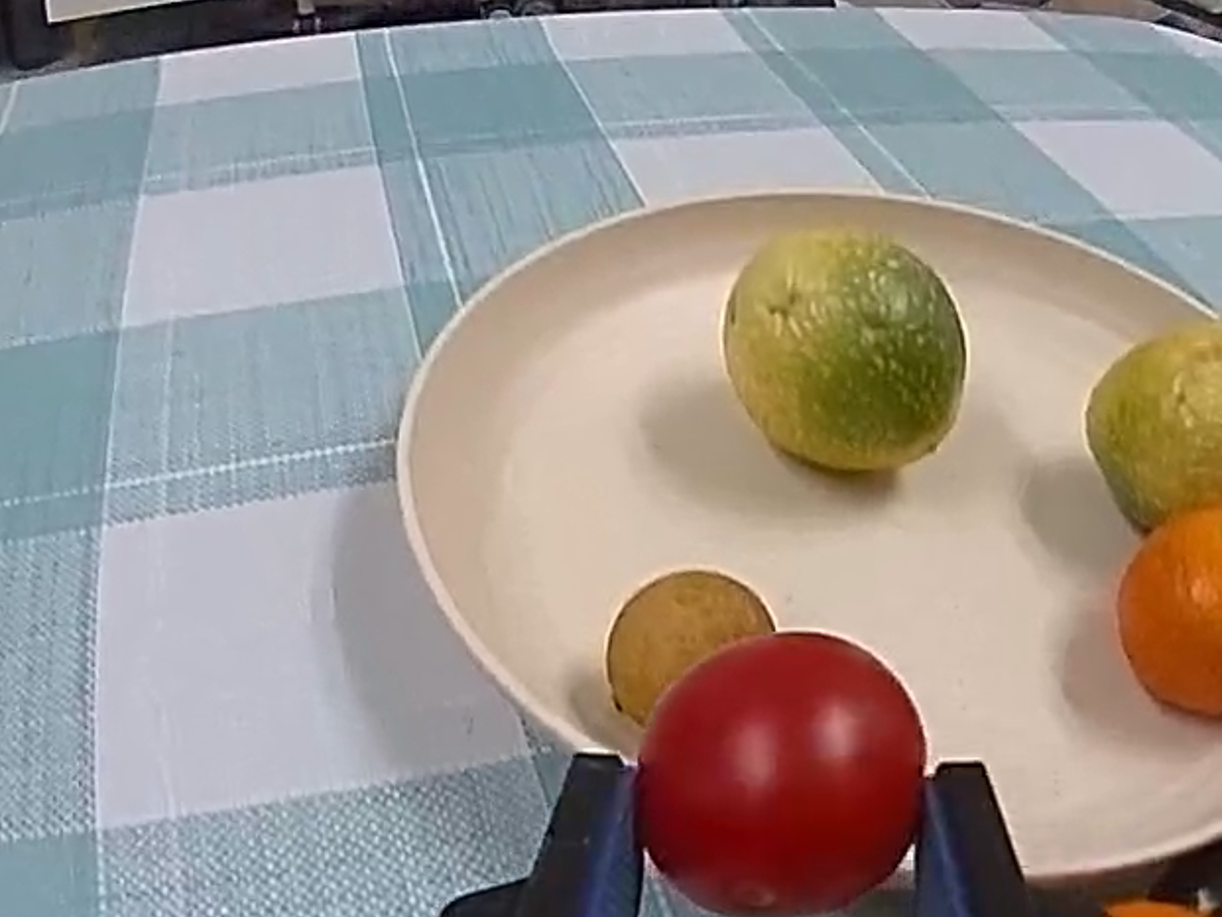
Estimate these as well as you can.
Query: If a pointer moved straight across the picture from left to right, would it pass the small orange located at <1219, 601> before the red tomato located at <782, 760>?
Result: no
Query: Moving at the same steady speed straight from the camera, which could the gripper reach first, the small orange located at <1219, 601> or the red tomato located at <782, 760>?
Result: the red tomato
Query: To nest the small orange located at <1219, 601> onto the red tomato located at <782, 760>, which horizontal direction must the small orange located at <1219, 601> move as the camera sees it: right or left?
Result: left
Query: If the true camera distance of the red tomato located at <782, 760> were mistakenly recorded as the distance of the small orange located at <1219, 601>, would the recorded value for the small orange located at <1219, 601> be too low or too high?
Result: too low
